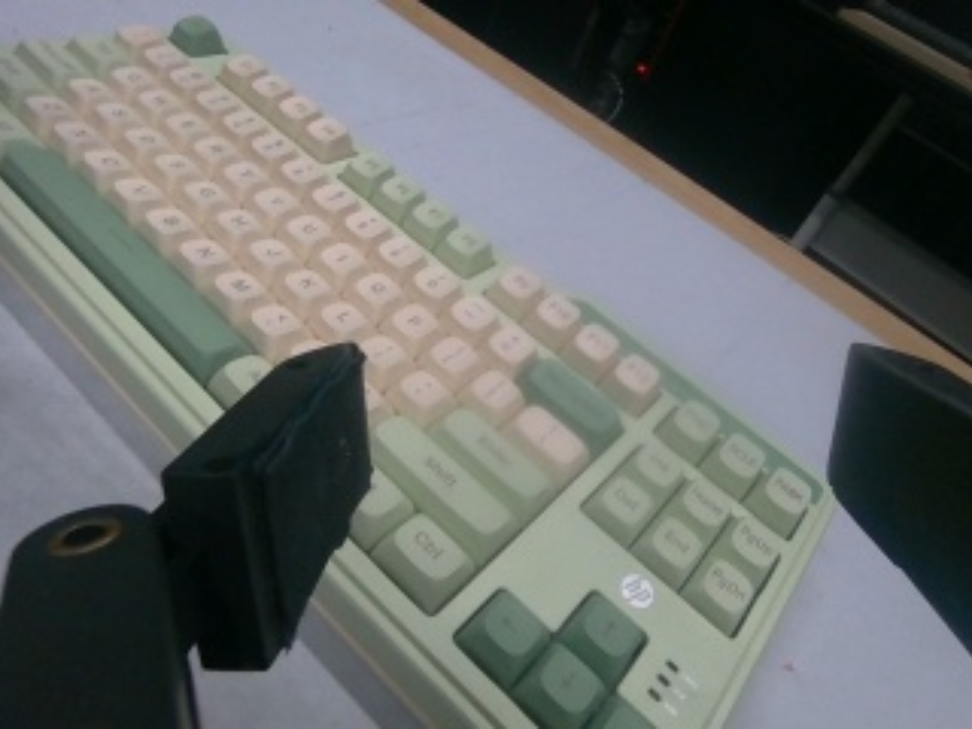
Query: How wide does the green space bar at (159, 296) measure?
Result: About 0.018m.
